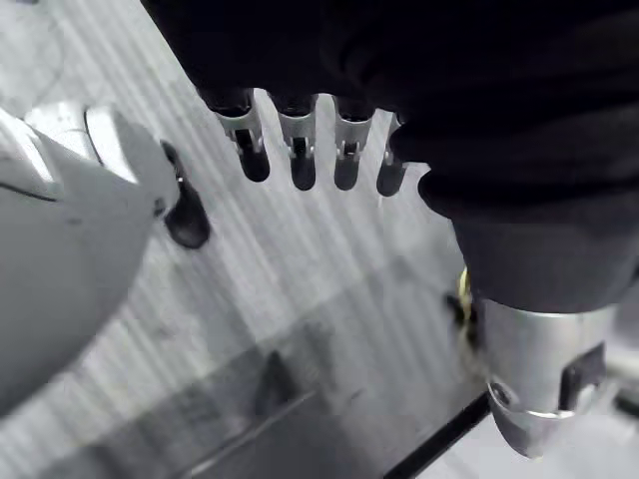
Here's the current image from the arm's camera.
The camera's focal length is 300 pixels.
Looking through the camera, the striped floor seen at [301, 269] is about 63.7 centimeters away.
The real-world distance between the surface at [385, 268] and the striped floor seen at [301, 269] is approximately 20.2 centimeters.
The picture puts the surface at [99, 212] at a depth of 21.2 centimeters.
